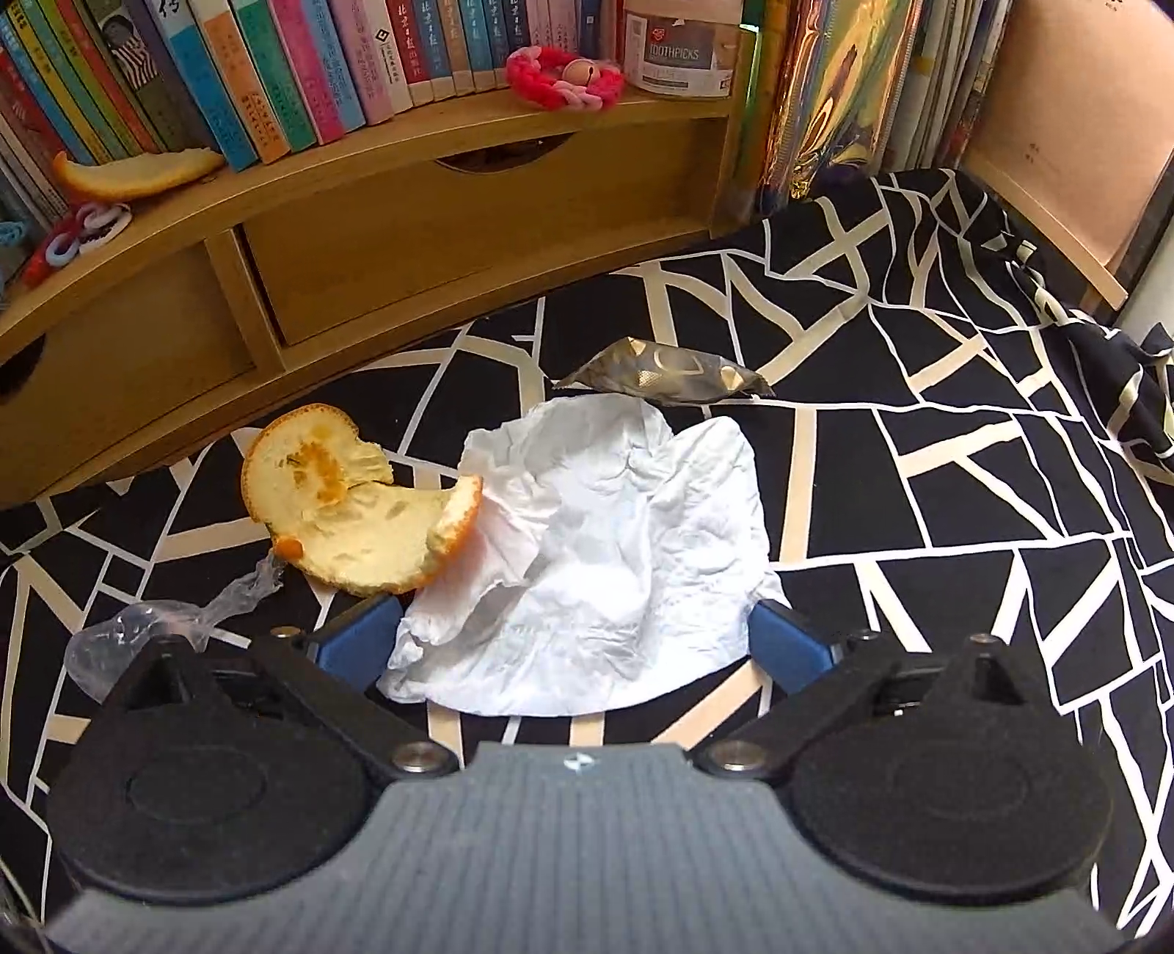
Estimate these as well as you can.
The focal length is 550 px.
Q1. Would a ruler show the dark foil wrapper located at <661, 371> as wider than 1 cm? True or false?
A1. true

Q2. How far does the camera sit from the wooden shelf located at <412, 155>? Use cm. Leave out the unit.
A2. 17.0

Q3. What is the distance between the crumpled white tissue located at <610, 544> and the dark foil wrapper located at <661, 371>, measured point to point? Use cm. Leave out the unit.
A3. 6.6

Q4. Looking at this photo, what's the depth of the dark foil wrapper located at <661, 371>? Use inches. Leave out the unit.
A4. 7.0

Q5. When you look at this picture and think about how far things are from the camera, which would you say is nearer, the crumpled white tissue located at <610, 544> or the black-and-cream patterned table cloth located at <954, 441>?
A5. crumpled white tissue

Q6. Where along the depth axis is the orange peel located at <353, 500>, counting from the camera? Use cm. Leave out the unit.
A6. 15.8

